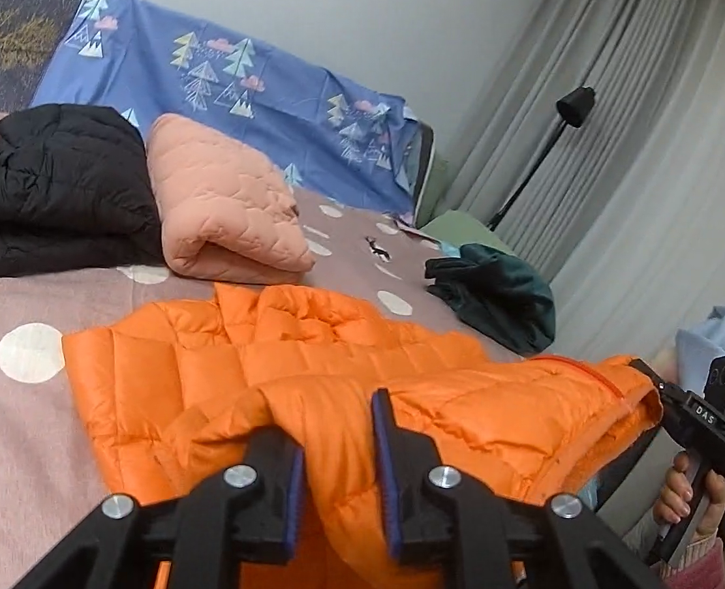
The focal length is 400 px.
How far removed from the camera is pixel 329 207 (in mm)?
1136

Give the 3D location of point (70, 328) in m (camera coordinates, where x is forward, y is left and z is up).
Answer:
(0.303, 0.270, -0.031)

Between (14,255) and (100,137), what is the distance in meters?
0.213

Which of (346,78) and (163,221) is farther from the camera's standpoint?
(346,78)

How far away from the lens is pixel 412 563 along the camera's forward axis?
6.8 cm

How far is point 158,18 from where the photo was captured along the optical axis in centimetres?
96.9

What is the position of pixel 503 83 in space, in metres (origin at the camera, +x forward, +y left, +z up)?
(1.685, -0.696, 1.017)

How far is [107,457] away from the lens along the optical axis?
205mm

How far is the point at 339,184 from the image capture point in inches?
56.94

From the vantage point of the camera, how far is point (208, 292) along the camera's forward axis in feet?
1.531

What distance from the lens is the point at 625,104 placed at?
3.845ft

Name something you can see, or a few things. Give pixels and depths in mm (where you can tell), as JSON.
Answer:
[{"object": "lamp stand", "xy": [551, 143], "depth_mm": 1433}, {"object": "dark green garment", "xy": [500, 288], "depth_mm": 753}, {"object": "orange puffer jacket", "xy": [309, 353]}, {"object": "pink quilted jacket", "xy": [224, 209], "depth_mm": 454}, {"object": "black puffer", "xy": [62, 189], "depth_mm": 319}]

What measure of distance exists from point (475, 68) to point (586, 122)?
2.161 feet

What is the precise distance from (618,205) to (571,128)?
383mm

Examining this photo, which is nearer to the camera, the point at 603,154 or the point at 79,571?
the point at 79,571

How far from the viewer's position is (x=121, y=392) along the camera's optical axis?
238 millimetres

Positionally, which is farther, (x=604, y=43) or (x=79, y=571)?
(x=604, y=43)

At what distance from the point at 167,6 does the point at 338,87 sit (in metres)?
0.721
